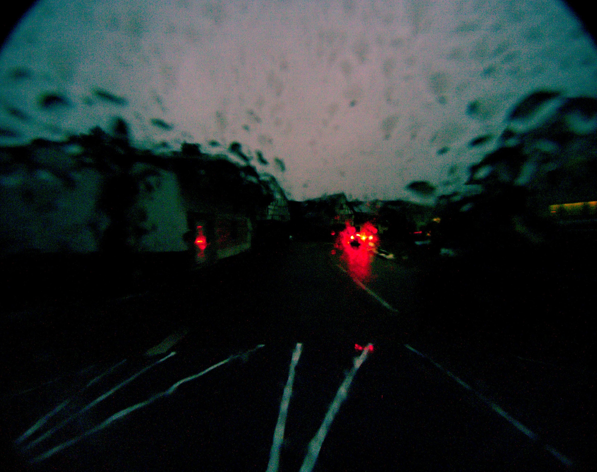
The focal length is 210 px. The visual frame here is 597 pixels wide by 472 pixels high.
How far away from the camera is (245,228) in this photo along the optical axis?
1538 centimetres

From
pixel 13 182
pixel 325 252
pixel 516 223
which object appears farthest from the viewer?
pixel 516 223

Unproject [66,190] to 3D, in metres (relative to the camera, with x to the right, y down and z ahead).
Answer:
(-7.55, -1.54, 6.80)

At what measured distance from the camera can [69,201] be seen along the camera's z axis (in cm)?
684

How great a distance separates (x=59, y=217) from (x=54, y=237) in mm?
657

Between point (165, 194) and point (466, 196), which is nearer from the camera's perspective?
point (165, 194)

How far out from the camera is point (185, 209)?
852 centimetres

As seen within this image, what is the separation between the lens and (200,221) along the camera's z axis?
9653 mm

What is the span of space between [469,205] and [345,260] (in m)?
29.4

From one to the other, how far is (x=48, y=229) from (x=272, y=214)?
90.2 feet

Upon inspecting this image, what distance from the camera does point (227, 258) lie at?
39.9 ft

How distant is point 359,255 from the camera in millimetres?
15748

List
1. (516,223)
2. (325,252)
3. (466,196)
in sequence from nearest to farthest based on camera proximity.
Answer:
(325,252) < (516,223) < (466,196)

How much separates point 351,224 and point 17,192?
3932 cm

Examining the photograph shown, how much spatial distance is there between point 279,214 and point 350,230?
14.8 metres

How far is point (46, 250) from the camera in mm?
6712

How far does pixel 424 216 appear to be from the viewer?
53.5 metres

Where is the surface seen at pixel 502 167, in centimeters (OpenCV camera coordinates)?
(2074, -727, 2146)

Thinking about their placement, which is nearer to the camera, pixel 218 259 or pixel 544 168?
pixel 218 259

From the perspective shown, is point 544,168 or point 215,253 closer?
point 215,253

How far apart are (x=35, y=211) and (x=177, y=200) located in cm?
397

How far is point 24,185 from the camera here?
6.49 m

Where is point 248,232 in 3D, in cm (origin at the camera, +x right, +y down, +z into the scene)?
(-395, -44, 1614)
